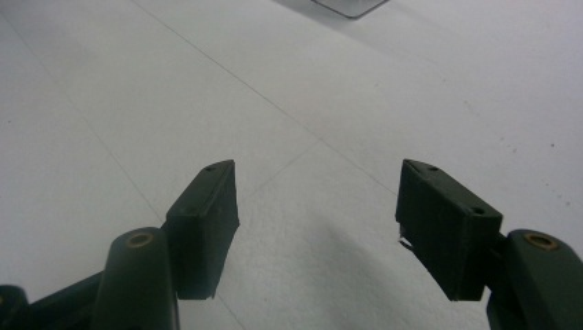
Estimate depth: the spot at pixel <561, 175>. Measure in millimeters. It's roughly 158 millimeters from the lens.
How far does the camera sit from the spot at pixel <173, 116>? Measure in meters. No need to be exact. 0.19 meters from the camera.
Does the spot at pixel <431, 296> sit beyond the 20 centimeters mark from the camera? no
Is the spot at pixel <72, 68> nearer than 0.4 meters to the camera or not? yes
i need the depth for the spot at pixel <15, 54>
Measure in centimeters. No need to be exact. That's 23 centimeters.
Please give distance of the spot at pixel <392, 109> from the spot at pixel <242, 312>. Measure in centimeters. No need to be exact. They're about 14 centimeters apart.
